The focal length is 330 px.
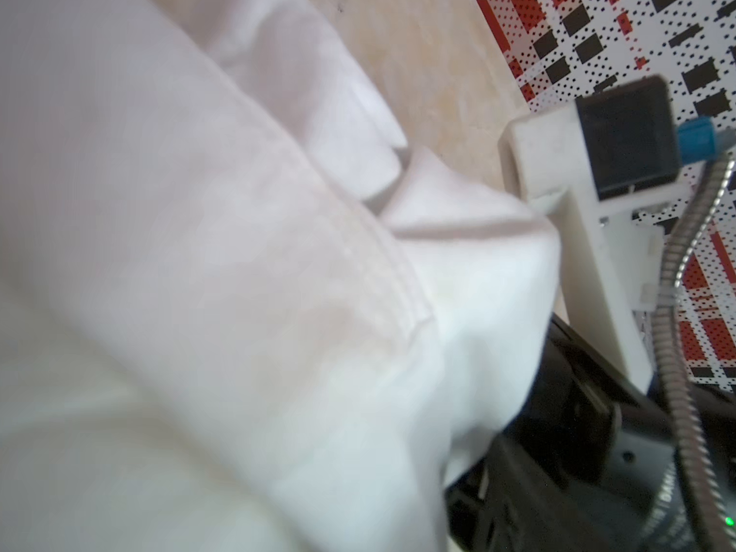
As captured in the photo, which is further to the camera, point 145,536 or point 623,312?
point 623,312

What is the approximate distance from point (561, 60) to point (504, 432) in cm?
41.5

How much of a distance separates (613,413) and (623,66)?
0.400 m

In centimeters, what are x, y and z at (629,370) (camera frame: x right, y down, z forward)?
(7.4, 2.5, 9.0)

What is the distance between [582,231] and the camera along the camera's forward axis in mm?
93

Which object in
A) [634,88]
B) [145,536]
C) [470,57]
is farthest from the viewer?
[470,57]

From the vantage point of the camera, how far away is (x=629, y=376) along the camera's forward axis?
0.293 ft

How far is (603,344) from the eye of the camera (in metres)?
0.098

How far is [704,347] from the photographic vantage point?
419 millimetres

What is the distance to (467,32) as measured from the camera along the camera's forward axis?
30.9 cm

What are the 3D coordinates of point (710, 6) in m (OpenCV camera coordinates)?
(0.302, -0.222, 0.272)

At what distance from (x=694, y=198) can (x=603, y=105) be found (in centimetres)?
4.6

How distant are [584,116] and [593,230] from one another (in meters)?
0.031

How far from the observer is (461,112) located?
277 mm

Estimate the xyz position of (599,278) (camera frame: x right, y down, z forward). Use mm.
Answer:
(67, 1, 92)

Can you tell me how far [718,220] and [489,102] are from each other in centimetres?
28.9

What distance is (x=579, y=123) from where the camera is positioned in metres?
0.092

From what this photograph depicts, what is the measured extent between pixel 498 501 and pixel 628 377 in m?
0.049

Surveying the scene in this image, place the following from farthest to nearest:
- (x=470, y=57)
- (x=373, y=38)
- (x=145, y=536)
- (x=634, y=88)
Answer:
(x=470, y=57) → (x=373, y=38) → (x=634, y=88) → (x=145, y=536)

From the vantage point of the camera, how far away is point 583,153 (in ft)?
0.303

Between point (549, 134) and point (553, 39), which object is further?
point (553, 39)

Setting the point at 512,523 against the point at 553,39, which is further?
the point at 553,39

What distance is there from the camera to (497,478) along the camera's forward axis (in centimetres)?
8.1
